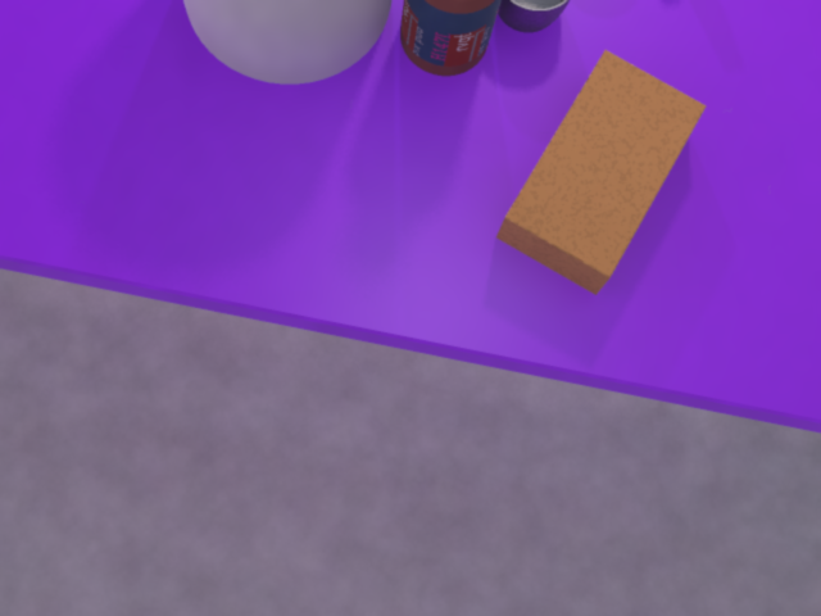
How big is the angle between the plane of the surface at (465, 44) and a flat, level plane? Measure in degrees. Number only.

90

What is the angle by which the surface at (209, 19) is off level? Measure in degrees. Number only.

88

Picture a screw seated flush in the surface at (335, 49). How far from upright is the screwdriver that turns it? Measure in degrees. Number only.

88

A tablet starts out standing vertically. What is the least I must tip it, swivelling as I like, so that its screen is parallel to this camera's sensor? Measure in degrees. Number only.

74

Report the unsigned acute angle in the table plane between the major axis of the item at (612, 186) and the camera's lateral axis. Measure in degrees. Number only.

60

